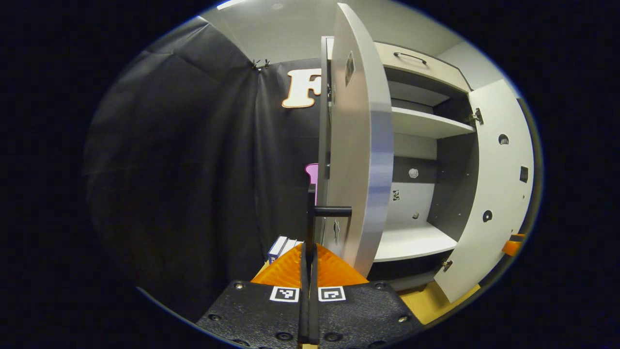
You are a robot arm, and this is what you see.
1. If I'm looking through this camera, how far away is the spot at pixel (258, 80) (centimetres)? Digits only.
75.6
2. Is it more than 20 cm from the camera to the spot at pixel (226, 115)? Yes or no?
Yes
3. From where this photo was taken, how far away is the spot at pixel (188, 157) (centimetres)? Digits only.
36.6
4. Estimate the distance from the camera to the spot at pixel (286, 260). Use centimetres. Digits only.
9.9
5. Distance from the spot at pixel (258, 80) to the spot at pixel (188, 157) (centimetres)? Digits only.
72.7
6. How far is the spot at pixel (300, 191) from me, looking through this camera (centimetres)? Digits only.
77.0
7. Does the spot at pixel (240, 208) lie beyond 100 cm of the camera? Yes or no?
No
